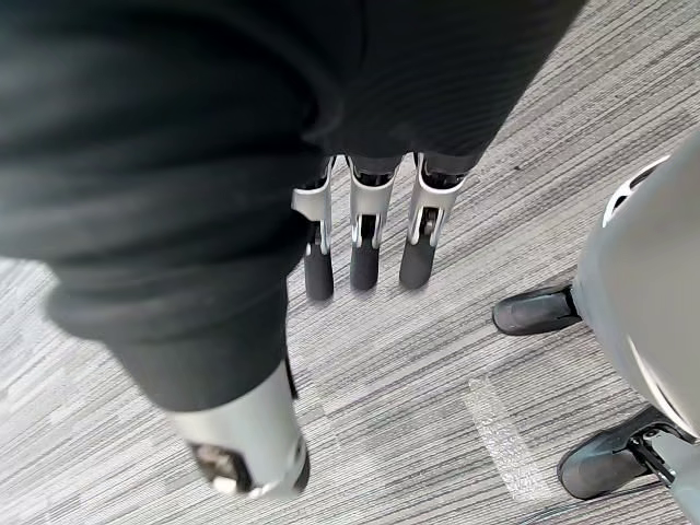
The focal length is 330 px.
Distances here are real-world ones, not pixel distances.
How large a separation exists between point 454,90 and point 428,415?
0.601 m

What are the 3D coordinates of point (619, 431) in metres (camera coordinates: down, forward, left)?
(0.223, 0.475, -0.400)

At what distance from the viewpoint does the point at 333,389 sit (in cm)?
65.4

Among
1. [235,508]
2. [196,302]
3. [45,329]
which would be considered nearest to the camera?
[196,302]

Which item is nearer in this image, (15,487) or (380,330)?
(380,330)

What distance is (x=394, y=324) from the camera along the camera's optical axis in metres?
0.620

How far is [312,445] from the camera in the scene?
0.659 metres

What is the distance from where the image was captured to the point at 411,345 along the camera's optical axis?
605 mm

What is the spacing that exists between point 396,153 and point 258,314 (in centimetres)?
5.8

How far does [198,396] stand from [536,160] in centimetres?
65.7

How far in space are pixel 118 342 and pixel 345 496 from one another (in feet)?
2.283

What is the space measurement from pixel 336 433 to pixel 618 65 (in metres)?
0.809

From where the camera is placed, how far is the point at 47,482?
934 millimetres

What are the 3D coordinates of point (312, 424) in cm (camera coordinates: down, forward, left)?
(29.7, 66.4, 5.9)

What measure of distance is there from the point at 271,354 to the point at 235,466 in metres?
0.025

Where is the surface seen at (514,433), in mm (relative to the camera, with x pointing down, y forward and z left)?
(250, 530, -275)

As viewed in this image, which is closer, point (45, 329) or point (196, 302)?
point (196, 302)

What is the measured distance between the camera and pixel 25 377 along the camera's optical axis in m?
1.040

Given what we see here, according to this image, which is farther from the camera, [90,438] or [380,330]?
[90,438]

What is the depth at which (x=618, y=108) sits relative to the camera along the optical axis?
529 millimetres

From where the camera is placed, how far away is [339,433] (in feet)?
2.100

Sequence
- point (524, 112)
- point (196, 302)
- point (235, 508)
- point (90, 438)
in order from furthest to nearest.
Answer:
point (90, 438)
point (235, 508)
point (524, 112)
point (196, 302)

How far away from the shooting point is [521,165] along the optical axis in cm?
57.4
